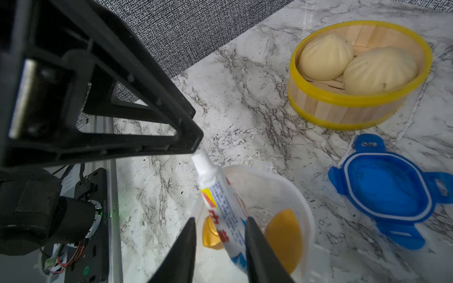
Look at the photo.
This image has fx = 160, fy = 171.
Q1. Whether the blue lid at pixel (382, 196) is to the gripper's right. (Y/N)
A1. Y

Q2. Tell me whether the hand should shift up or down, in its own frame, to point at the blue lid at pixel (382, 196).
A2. down

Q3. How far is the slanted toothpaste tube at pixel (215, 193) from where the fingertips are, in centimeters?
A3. 1.9 cm

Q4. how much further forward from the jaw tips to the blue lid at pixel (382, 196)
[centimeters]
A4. 8.1 cm

